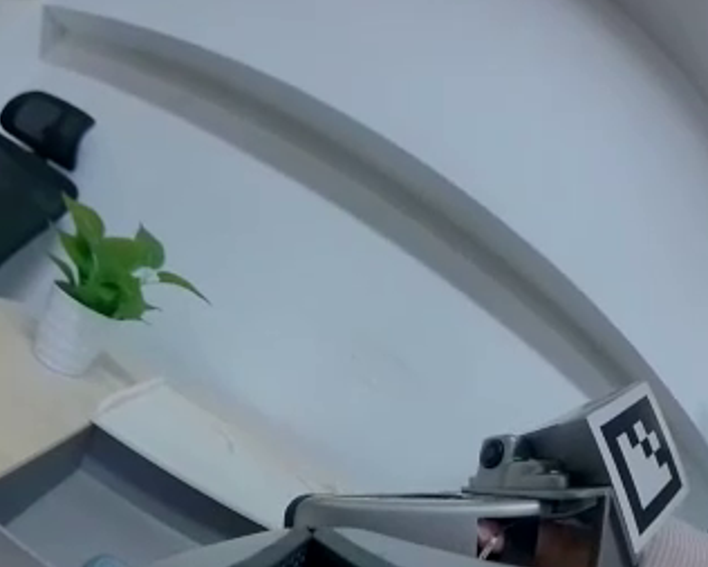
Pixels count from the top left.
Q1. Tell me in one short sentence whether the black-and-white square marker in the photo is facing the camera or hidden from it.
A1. The black-and-white marker is facing the camera.

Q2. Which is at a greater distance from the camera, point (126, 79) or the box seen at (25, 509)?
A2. point (126, 79)

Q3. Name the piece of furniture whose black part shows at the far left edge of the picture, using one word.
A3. Chair

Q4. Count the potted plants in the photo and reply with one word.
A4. One

